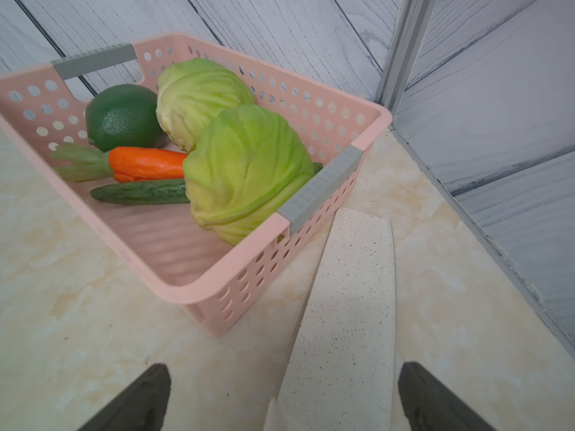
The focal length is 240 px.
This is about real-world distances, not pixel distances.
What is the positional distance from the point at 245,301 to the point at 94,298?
11.4cm

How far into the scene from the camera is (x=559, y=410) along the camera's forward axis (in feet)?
0.484

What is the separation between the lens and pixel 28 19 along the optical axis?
0.278 m

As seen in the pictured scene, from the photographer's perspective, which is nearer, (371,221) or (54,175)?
(54,175)

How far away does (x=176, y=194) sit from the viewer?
0.683ft

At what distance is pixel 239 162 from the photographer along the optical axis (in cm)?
14.2

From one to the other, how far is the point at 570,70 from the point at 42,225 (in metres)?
0.471

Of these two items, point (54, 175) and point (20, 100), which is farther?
point (20, 100)

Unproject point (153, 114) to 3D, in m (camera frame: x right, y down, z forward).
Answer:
(-0.126, -0.088, 0.230)

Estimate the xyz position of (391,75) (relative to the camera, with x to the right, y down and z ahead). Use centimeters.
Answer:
(16.2, -20.3, 38.5)

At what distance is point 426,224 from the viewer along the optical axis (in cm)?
23.4

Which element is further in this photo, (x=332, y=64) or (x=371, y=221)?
(x=332, y=64)

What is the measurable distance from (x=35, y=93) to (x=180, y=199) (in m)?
0.149

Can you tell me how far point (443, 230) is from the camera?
231 mm

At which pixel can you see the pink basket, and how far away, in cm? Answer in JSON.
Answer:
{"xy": [204, 287], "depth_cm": 9.6}

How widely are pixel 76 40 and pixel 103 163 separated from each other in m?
0.193

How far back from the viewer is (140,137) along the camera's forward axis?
0.227 meters

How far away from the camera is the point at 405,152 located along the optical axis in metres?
0.304
